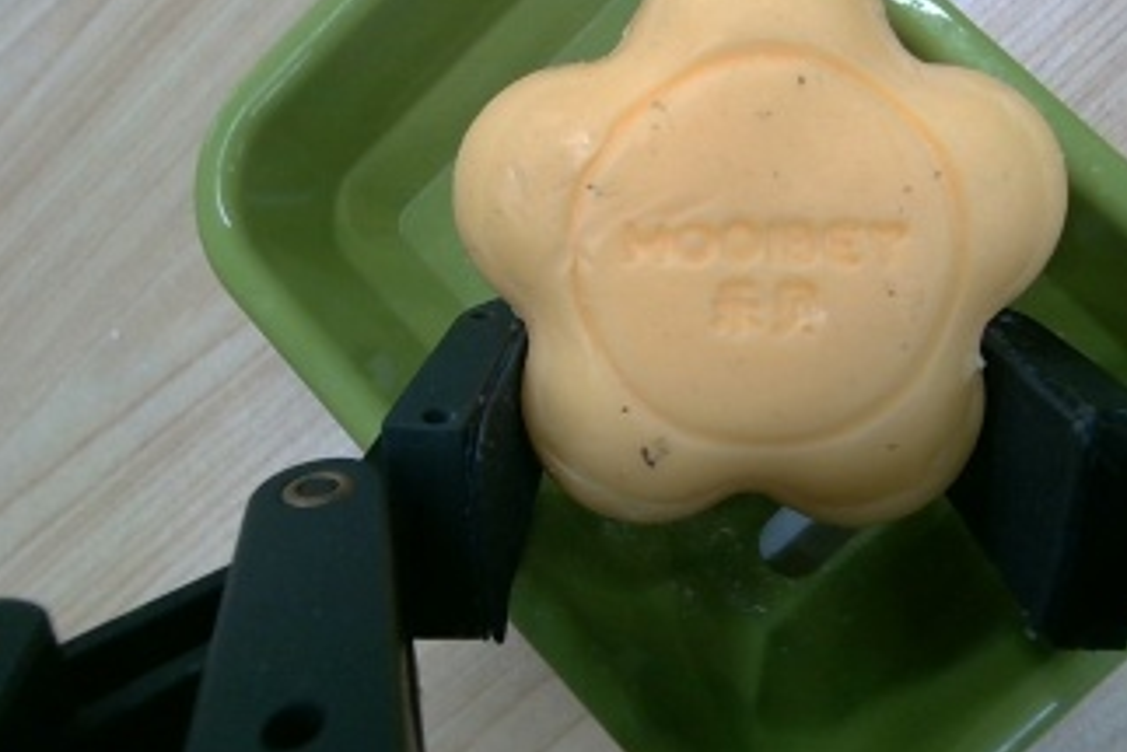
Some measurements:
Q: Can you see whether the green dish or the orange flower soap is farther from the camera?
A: The green dish
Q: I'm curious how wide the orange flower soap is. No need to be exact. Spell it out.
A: Five centimetres
